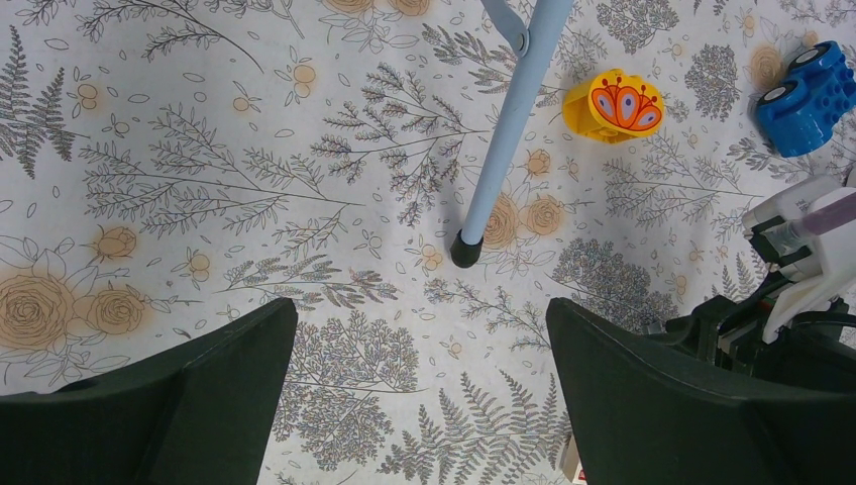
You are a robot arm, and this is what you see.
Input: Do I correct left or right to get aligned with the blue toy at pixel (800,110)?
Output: From what I can see, right.
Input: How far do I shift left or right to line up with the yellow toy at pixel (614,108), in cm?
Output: Best guess: 12.9 centimeters to the right.
